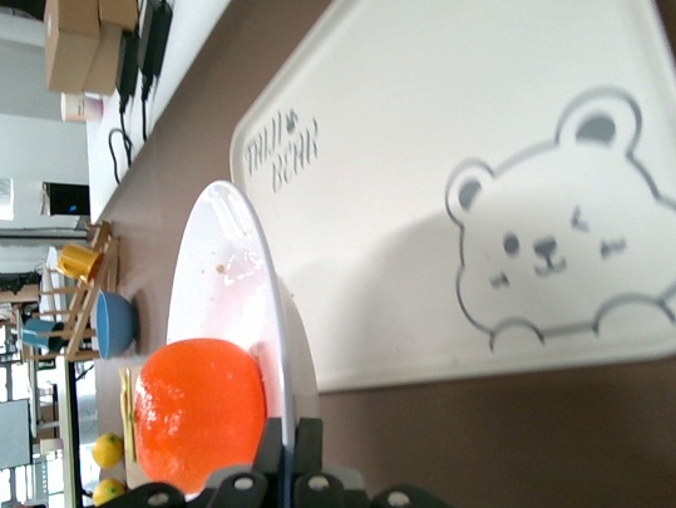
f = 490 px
Report the depth value at the orange at pixel 200,410. 20.7 cm
Q: distance between the orange at pixel 200,410 and the surface at 183,458? 2.0 cm
Who is nearer to the camera, the surface at 472,409 or the surface at 546,26? the surface at 546,26
In this picture, how far from the camera is the plate at pixel 220,271? 26.1 cm
Of the surface at 183,458 and the surface at 350,479, which has the smaller depth? the surface at 350,479
Which is the more distant of the surface at 286,186 and the surface at 667,365? the surface at 286,186
How far do you reckon the surface at 472,409 is from the plate at pixel 220,271? 15.7 cm
How far does the camera sit from the surface at 210,142? 59.0 cm
